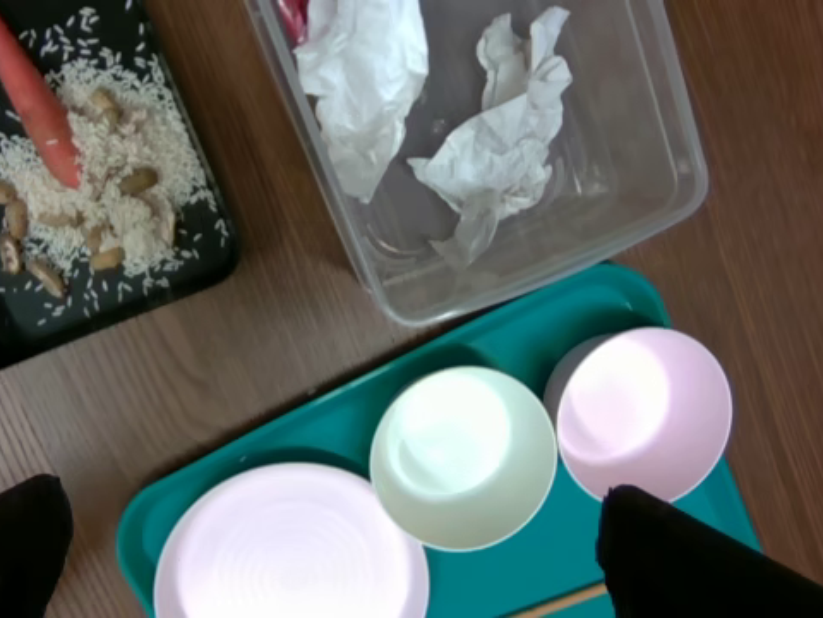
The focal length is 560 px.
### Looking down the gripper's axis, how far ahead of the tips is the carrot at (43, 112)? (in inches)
10.5

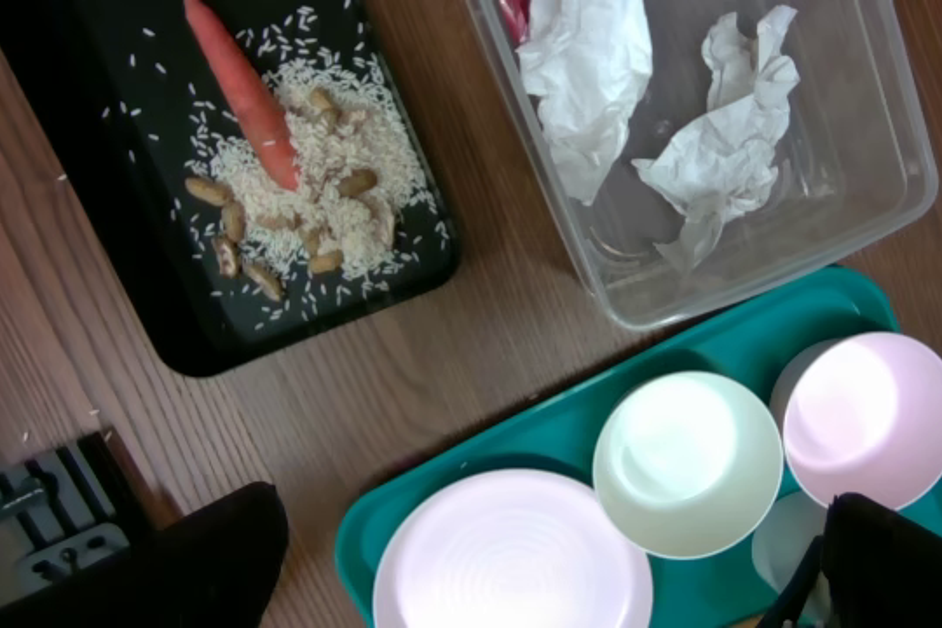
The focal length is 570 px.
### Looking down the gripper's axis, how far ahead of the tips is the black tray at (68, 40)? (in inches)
11.6

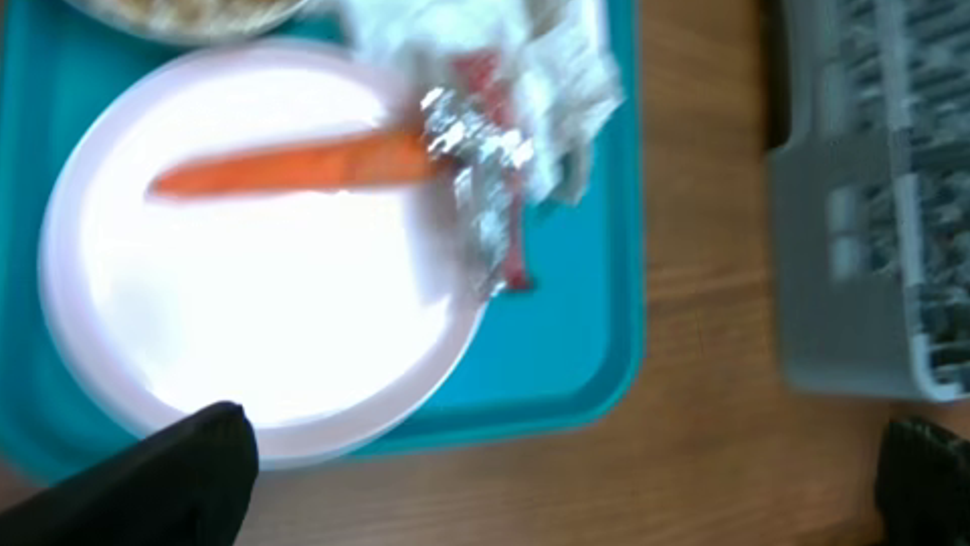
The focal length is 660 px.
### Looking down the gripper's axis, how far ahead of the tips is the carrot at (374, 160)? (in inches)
8.2

